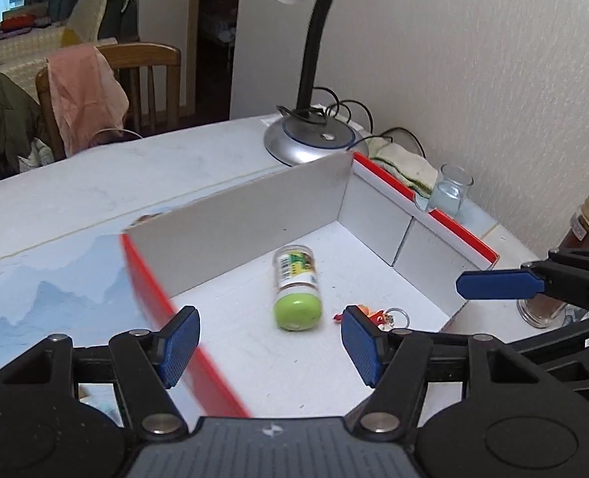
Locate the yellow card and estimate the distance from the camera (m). not found
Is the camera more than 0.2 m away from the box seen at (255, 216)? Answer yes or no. yes
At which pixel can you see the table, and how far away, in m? (41, 201), 0.4 m
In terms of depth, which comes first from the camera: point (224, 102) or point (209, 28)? point (224, 102)
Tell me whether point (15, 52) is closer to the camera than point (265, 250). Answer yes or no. no
